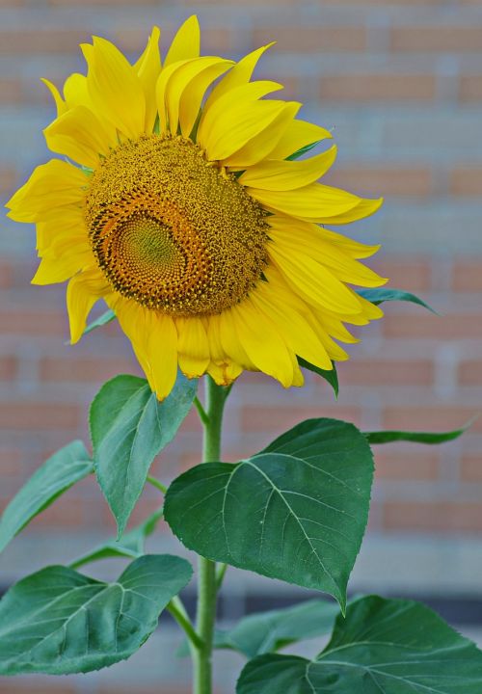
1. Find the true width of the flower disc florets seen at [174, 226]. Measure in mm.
105
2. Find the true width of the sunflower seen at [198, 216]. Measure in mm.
207
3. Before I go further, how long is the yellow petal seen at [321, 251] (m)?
0.068
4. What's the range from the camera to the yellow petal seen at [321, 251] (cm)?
77.7
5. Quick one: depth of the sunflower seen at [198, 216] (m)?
0.777
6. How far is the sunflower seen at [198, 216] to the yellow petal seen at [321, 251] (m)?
0.068
